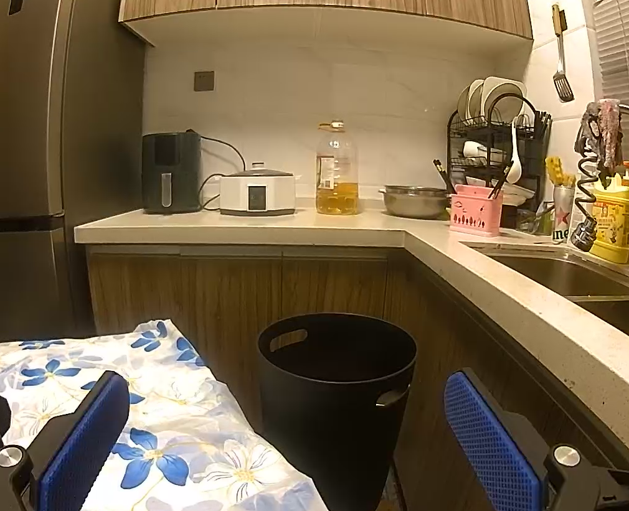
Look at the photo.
> Camera distance of the spot at [90, 243]?
around 102.1 cm
> From this vantage point, how far off is the spot at [522, 48]?
around 123.1 cm
> Depth-wise, the spot at [446, 62] or the spot at [435, 317]: which comes first?
the spot at [435, 317]
> Estimate the camera's range to the spot at [522, 328].
around 42.7 cm
